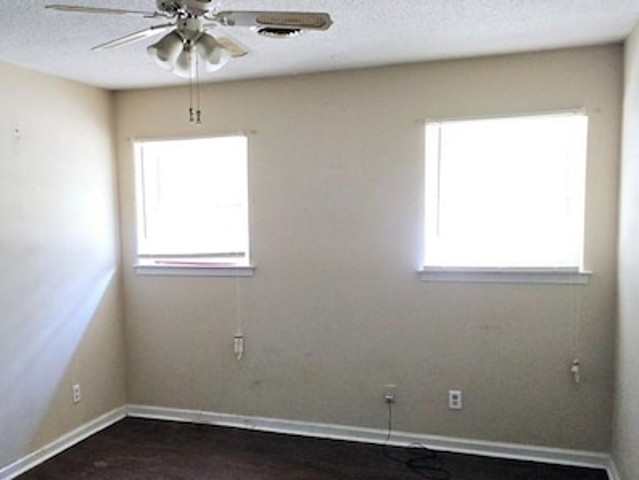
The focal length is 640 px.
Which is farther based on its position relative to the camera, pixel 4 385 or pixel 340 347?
pixel 340 347

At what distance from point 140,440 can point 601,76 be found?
3.62 meters

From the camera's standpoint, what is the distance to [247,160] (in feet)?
14.6

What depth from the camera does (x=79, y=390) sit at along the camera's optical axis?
13.9ft

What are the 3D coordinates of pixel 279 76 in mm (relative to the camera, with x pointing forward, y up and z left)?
(4338, 1083, 278)

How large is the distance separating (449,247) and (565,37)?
1.32 metres

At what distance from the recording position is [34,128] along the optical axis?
12.6 ft

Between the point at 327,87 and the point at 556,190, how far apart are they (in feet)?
5.06

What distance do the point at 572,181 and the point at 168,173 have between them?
269 centimetres

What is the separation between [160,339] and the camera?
470 centimetres

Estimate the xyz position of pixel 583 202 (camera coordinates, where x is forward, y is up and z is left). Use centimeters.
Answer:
(389, 21, -151)

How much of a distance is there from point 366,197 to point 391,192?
167mm

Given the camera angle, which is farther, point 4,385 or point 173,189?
point 173,189

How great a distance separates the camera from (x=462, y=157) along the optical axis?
409cm

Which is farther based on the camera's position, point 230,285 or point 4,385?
point 230,285

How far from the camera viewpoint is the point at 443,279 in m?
4.11

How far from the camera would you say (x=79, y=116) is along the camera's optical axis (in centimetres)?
431

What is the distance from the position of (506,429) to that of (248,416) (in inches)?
68.4

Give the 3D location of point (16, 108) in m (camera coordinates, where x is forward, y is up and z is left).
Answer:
(3.71, 0.79, 1.81)

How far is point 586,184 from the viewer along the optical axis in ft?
12.7

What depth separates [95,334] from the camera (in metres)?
4.44
